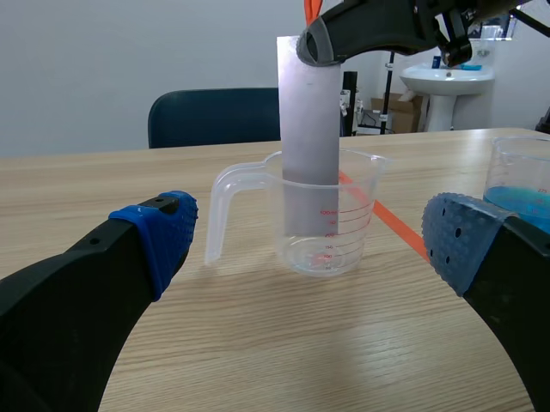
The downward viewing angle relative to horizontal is 26 deg.
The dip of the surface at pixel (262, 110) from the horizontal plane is 70 deg.
